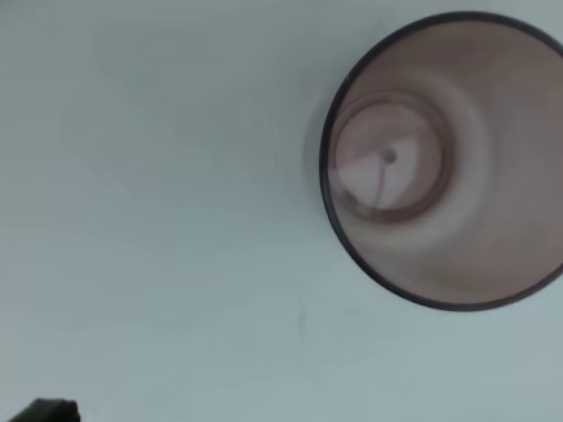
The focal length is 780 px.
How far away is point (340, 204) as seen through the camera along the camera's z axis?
26.1 cm

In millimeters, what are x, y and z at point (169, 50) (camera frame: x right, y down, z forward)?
(-36, -52, 258)

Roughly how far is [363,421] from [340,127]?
101mm

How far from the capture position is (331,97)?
262mm

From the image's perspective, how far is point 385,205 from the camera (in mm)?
263

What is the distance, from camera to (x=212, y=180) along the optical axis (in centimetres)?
26.2

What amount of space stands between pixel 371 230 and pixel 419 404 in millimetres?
63

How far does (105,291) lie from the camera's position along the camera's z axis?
26.4 centimetres

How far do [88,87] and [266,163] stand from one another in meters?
0.062

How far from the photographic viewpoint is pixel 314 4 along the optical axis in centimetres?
25.9

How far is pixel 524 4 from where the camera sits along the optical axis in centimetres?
26.2

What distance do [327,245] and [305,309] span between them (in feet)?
0.075

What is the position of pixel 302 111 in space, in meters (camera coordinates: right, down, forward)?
(0.007, -0.033, 0.261)

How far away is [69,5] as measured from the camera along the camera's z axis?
0.841ft

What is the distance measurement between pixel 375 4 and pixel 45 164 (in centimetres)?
12.0

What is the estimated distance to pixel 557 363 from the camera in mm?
268

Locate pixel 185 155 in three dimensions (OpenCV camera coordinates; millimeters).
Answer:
(-32, -18, 261)

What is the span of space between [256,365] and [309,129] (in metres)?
0.082
